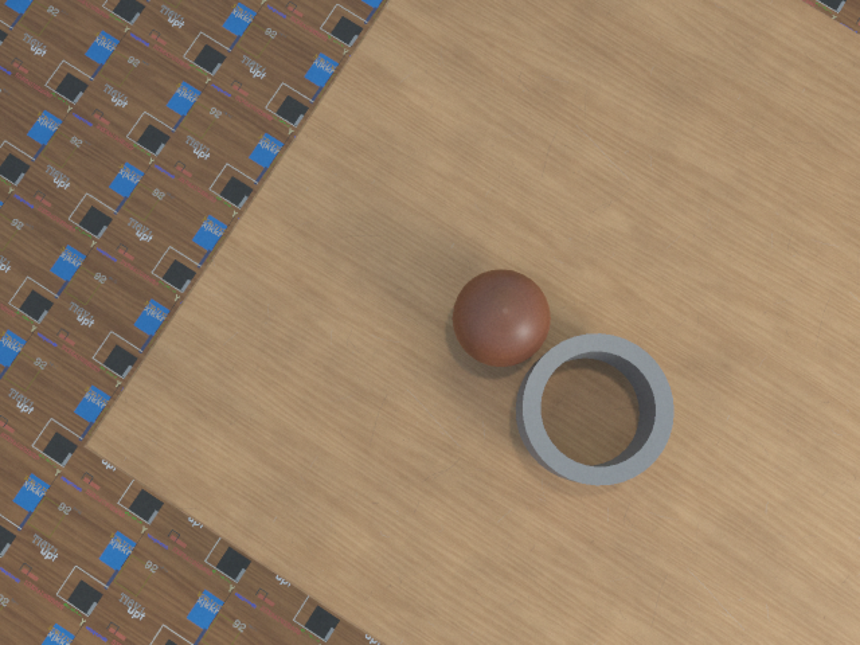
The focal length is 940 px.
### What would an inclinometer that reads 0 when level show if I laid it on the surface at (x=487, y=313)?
about 21 degrees

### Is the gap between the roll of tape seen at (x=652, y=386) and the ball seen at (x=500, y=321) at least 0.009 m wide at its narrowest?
no

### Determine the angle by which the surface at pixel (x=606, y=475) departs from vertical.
about 90 degrees

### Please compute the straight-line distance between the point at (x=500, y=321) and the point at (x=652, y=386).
about 0.111 m

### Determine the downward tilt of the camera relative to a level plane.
about 82 degrees

